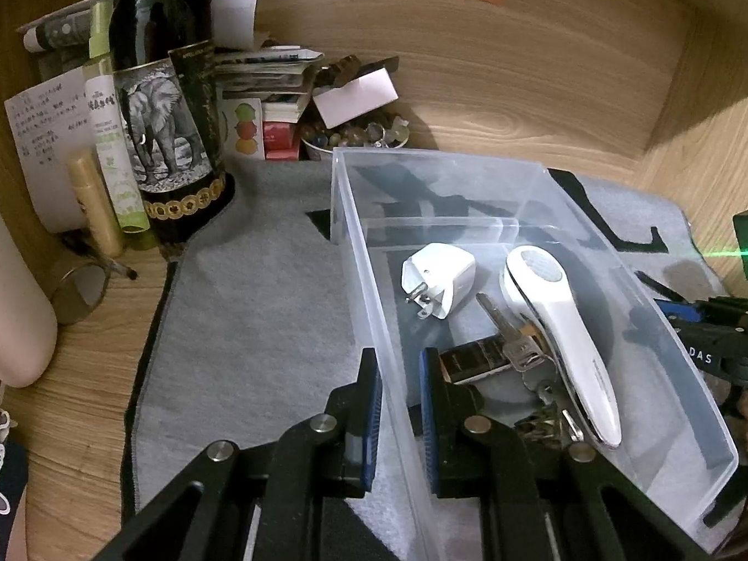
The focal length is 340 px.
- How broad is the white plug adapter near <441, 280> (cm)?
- 4.7 cm
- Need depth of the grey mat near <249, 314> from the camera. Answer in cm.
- 19.7 cm
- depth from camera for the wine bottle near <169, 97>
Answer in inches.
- 5.5 in
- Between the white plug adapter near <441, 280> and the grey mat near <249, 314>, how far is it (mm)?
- 120 mm
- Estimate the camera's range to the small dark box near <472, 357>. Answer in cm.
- 18.7 cm
